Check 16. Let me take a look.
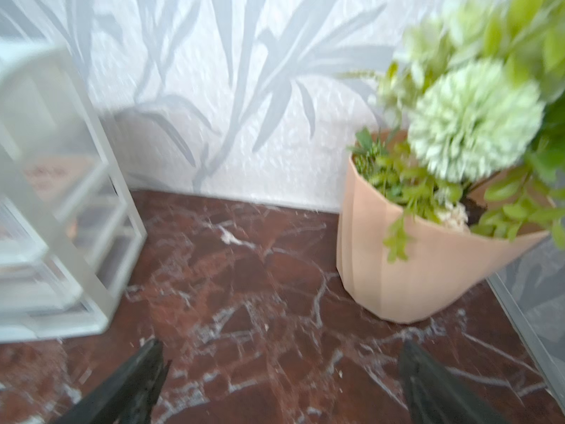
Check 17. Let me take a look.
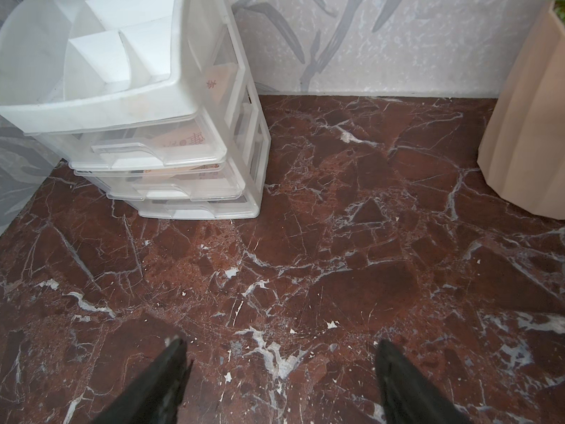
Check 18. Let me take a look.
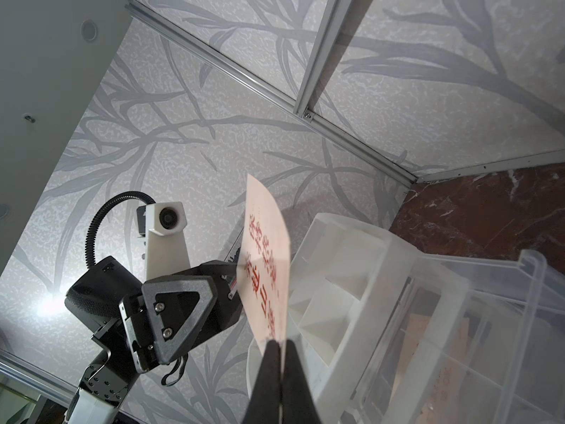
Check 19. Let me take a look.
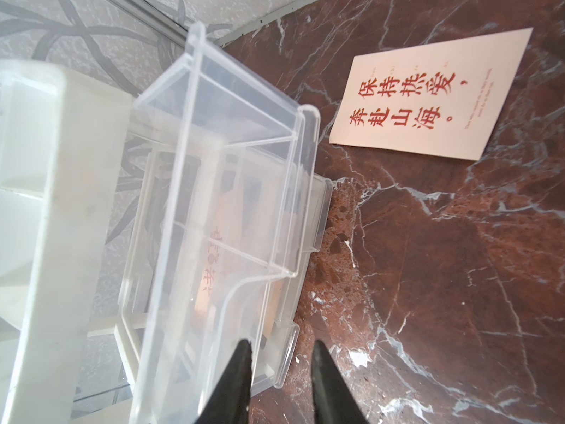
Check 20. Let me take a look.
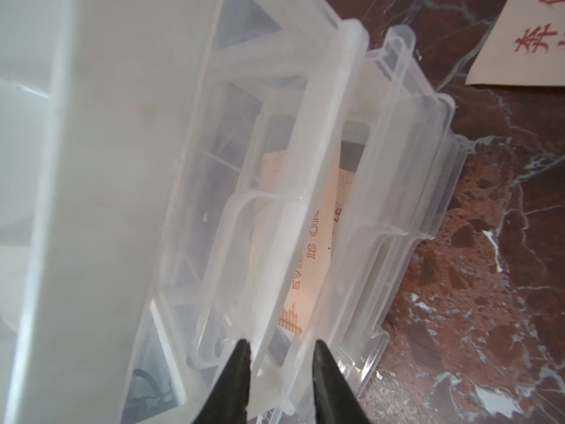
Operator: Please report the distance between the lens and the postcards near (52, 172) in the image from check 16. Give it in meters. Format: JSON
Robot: {"result_m": 0.240}
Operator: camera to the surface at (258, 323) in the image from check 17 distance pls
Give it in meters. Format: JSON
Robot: {"result_m": 0.318}
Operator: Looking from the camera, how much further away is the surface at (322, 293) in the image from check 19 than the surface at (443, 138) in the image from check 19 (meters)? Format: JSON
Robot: {"result_m": 0.062}
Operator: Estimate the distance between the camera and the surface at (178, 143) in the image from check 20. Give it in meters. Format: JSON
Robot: {"result_m": 0.068}
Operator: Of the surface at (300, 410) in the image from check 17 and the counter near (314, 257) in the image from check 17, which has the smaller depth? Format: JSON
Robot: {"result": "surface at (300, 410) in the image from check 17"}
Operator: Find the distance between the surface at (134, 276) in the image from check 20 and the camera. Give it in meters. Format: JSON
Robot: {"result_m": 0.072}
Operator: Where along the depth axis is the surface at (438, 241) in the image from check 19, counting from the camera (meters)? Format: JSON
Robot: {"result_m": 0.194}
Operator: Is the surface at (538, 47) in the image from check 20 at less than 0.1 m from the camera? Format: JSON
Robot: {"result": false}
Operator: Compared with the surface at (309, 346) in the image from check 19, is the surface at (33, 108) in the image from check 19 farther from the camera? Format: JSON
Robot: {"result": false}
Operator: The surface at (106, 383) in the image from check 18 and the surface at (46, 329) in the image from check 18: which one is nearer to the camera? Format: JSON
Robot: {"result": "surface at (106, 383) in the image from check 18"}
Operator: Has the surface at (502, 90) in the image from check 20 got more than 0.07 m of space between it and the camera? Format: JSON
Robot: {"result": true}
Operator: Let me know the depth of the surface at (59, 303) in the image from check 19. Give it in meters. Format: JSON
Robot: {"result_m": 0.126}
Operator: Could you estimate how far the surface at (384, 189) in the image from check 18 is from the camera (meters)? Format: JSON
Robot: {"result_m": 0.755}
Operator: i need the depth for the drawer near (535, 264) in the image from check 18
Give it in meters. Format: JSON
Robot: {"result_m": 0.142}
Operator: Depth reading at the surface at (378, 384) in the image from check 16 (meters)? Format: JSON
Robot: {"result_m": 0.278}
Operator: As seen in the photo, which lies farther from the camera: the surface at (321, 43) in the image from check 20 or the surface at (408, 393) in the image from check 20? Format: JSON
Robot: {"result": "surface at (408, 393) in the image from check 20"}
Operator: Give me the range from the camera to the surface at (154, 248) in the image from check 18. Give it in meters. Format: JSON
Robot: {"result_m": 0.239}
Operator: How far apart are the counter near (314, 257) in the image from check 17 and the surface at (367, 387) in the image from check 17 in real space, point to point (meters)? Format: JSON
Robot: {"result_m": 0.152}
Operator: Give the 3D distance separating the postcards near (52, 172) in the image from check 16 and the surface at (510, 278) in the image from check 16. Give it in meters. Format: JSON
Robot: {"result_m": 0.691}
